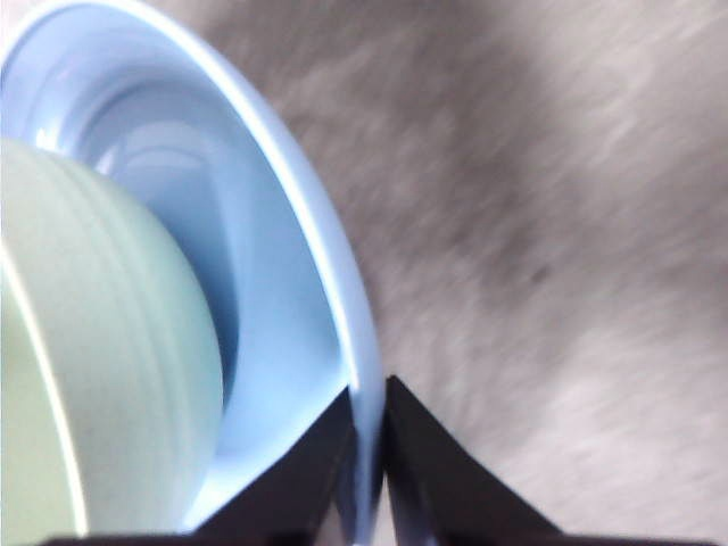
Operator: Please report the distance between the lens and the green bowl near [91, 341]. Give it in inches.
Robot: Roughly 4.0 inches.
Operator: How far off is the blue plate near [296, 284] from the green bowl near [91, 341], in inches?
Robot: Roughly 2.0 inches.
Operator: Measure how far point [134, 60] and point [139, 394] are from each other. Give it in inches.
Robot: Roughly 3.9 inches.
